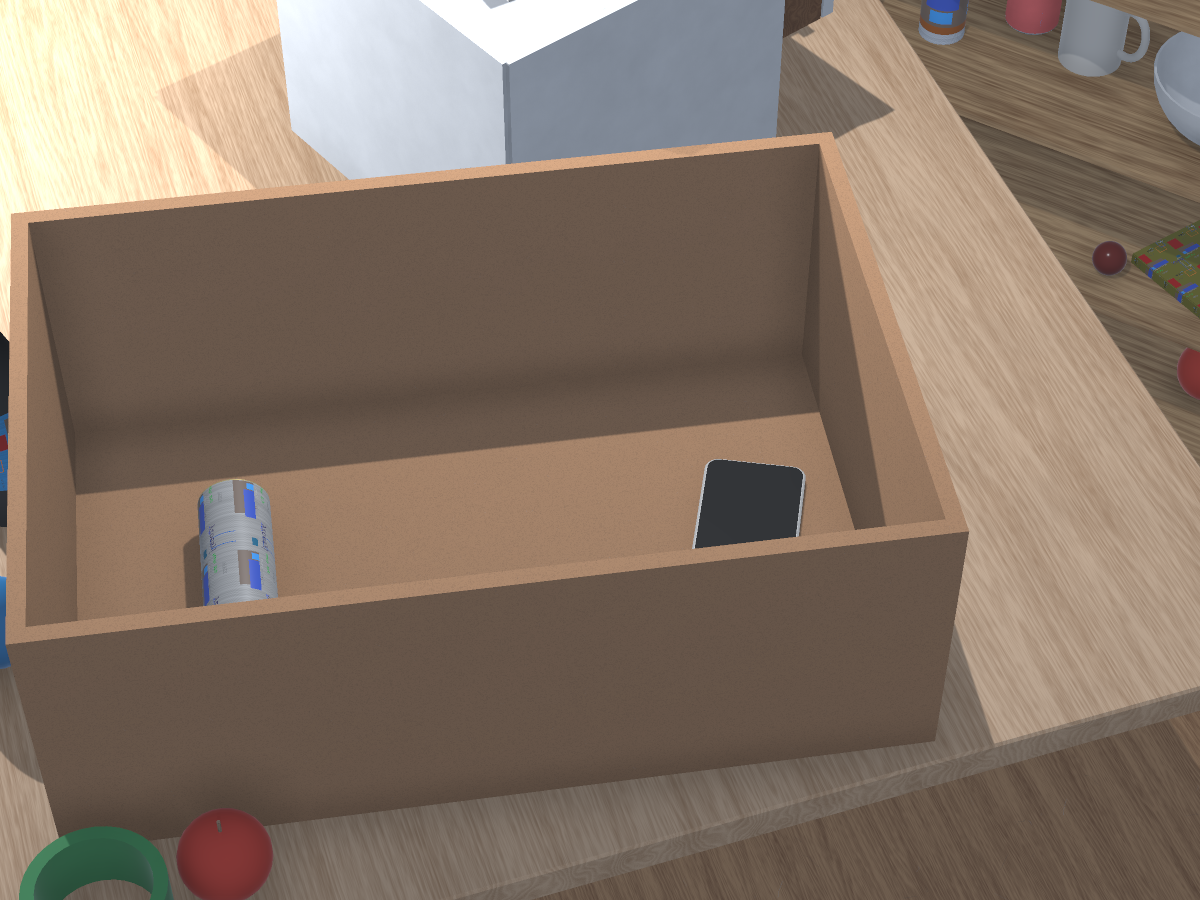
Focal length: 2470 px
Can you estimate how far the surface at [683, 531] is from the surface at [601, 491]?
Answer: Somewhere around 7 cm.
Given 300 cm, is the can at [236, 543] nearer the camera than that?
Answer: Yes.
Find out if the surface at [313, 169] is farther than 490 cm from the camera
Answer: No.
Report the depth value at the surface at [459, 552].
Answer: Maybe 183 cm.
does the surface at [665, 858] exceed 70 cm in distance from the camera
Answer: Yes.
